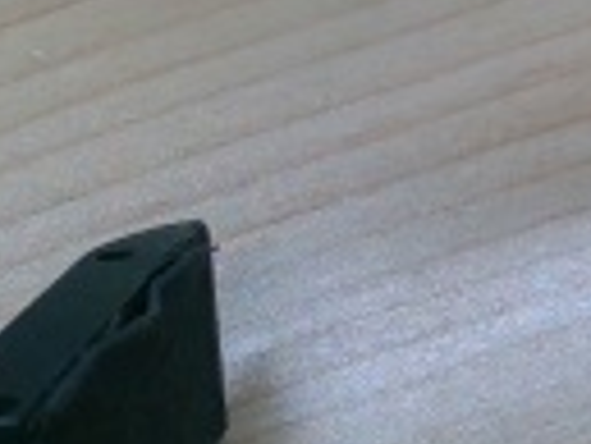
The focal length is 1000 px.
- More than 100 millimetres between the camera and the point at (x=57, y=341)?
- no
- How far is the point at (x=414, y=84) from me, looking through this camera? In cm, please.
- roughly 12.6 centimetres
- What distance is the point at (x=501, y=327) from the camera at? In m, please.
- roughly 0.108 metres
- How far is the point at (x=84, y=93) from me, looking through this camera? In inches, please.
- roughly 5.2 inches
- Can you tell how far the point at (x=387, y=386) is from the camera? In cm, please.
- roughly 10.7 centimetres
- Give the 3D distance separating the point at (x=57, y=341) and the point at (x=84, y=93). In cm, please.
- roughly 6.4 centimetres
